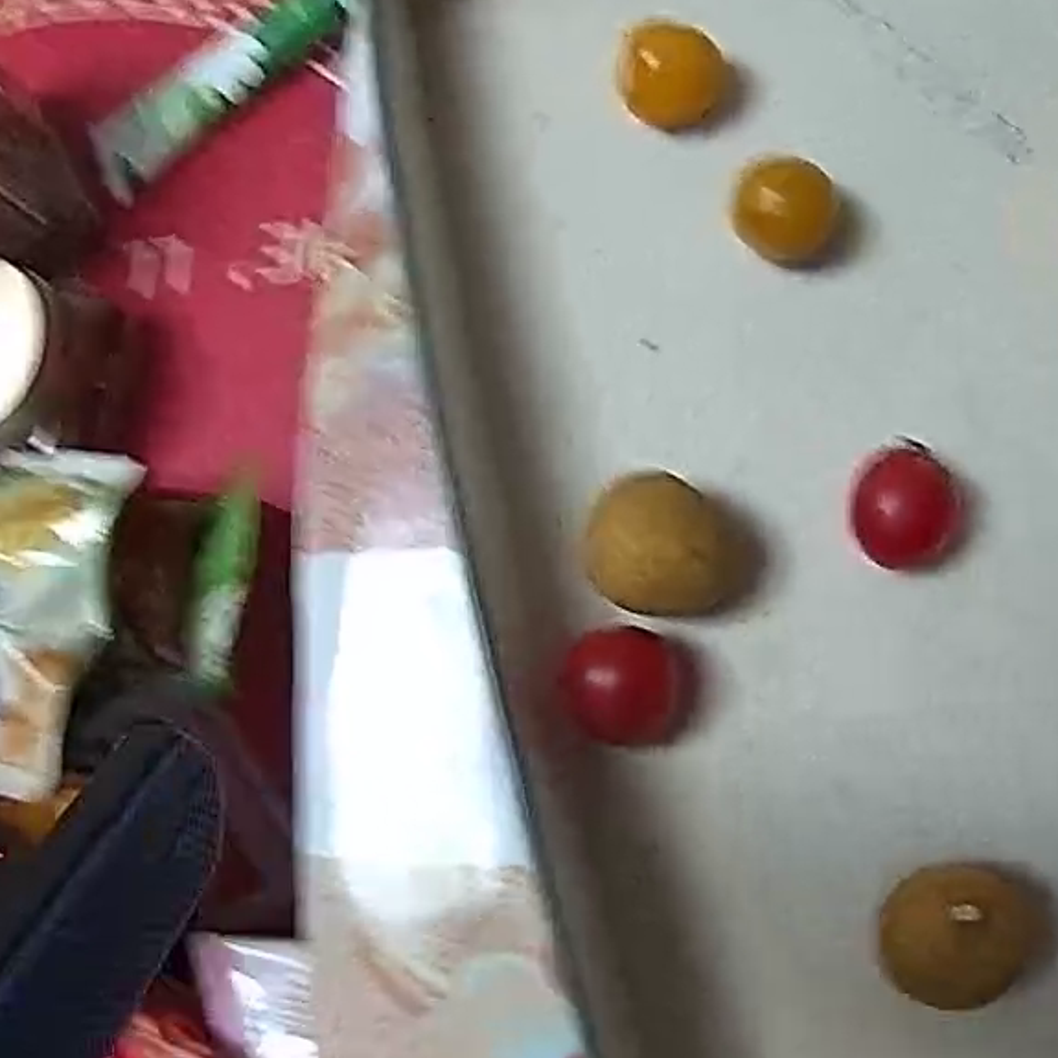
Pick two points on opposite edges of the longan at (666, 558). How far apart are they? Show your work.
True span ≈ 2.5 cm
Opposite edges: (647, 616), (691, 484)
Span in pixels = √((691 − 647)² + (616 − 484)²) = 139 px
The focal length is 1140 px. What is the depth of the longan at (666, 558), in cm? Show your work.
Distance from the camera = focal length × true span ÷ span in pixels = 1140 × 2.5 ÷ 139 = 20.5 cm
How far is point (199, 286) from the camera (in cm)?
46.7
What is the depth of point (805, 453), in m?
0.218
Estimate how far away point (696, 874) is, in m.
0.198
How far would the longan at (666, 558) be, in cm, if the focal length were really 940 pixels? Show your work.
Distance from the camera = focal length × true span ÷ span in pixels = 940 × 2.5 ÷ 139 = 16.9 cm
